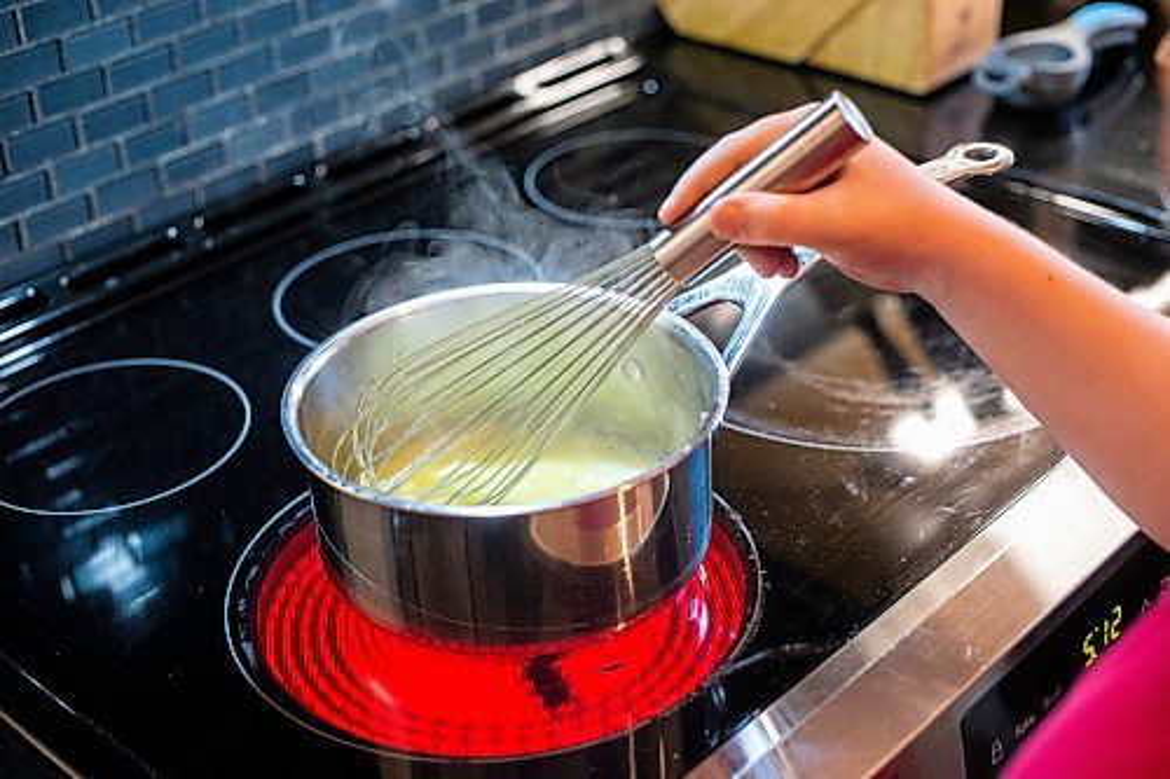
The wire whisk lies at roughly 1049 millimetres from the camera.
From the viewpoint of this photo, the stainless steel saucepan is 923 millimetres away.
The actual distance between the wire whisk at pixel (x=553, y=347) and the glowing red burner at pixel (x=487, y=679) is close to 144 millimetres.
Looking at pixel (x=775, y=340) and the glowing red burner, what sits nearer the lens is the glowing red burner.
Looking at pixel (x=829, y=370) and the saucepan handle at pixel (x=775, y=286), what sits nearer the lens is the saucepan handle at pixel (x=775, y=286).
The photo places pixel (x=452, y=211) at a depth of 1361 millimetres.
